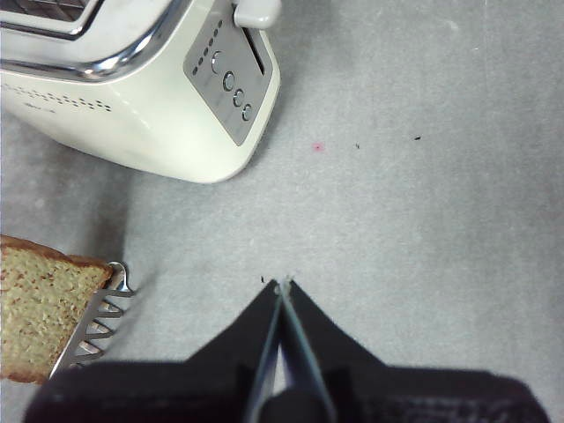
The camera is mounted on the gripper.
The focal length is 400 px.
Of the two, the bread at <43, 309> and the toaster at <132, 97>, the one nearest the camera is the toaster.
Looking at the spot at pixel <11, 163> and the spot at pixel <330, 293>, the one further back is the spot at pixel <11, 163>.
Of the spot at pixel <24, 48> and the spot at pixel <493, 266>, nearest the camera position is the spot at pixel <24, 48>.
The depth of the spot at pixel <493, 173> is 33cm.
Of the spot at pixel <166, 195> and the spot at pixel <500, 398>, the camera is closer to the spot at pixel <500, 398>.
